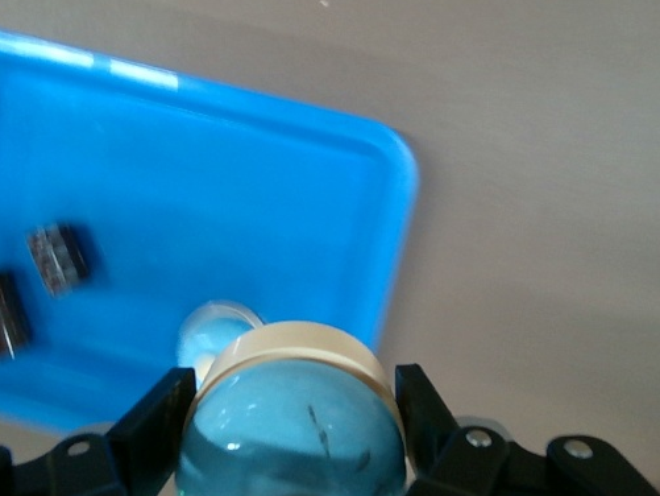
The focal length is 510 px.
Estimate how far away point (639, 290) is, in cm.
34.4
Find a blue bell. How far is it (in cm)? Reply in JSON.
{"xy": [294, 433], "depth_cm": 11.4}
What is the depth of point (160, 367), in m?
0.38
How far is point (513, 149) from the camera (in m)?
0.34
